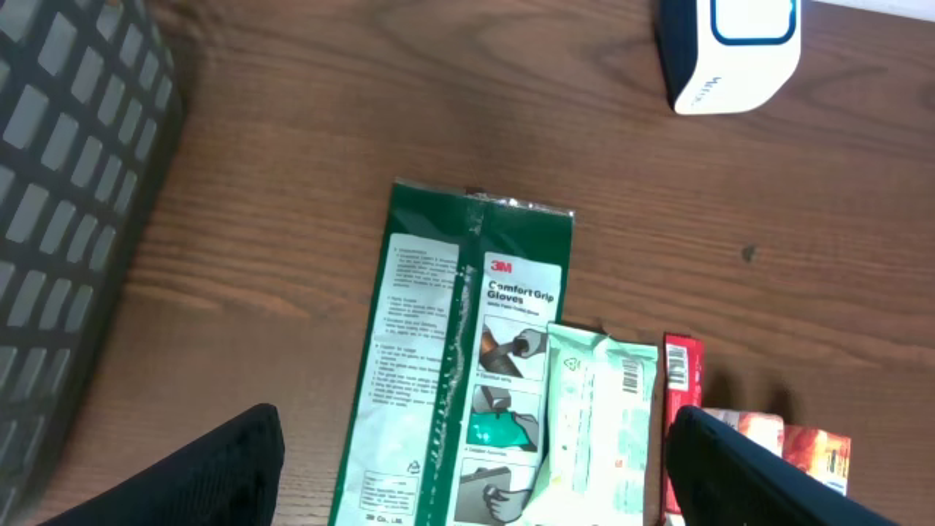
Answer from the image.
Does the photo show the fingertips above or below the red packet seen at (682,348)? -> below
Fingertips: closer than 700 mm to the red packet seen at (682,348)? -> yes
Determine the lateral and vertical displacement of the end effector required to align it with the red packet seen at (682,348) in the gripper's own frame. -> right: 160 mm and down: 142 mm
